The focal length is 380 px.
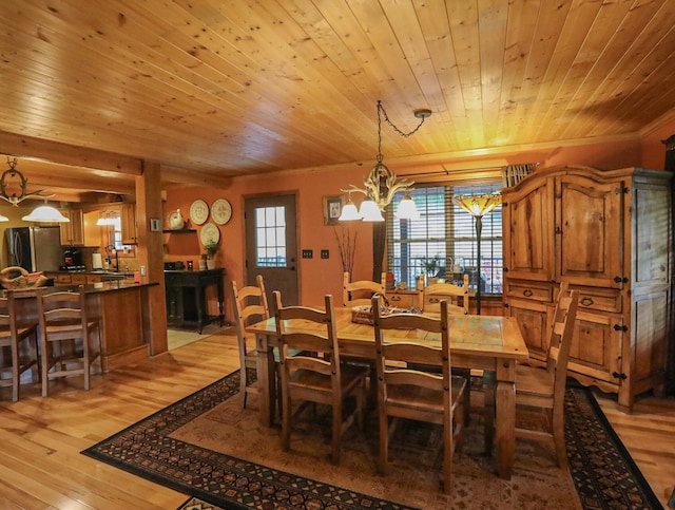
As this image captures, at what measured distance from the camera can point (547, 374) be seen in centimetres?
241

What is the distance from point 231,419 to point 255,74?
7.98 ft

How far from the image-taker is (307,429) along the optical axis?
8.79 ft

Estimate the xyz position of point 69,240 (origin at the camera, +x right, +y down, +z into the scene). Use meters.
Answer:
(-5.46, -0.30, 7.64)

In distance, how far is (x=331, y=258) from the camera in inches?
206

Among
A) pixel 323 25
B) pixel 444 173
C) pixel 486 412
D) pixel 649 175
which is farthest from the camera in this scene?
pixel 444 173

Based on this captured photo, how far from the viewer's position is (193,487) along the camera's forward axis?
6.81ft

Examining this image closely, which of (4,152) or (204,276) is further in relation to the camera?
(204,276)

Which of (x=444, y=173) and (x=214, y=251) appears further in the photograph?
(x=214, y=251)

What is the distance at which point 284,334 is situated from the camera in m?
2.32

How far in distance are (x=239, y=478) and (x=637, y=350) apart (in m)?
3.10

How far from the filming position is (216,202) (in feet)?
19.9

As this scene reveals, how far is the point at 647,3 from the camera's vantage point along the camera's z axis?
163cm

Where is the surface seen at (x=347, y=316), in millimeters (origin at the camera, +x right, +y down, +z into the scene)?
(79, 483, 2963)

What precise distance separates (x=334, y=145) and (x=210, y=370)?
273 centimetres

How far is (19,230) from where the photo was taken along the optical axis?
747 cm

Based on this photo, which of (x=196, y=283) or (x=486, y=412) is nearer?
(x=486, y=412)

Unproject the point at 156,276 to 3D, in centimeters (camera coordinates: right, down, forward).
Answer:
(-218, 25, 453)

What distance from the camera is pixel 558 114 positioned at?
10.4 ft

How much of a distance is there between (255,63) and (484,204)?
2.95 metres

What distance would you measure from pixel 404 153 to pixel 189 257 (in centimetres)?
403

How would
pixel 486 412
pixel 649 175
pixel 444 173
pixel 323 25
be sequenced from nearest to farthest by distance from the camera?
pixel 323 25 < pixel 486 412 < pixel 649 175 < pixel 444 173

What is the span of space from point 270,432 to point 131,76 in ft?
8.10
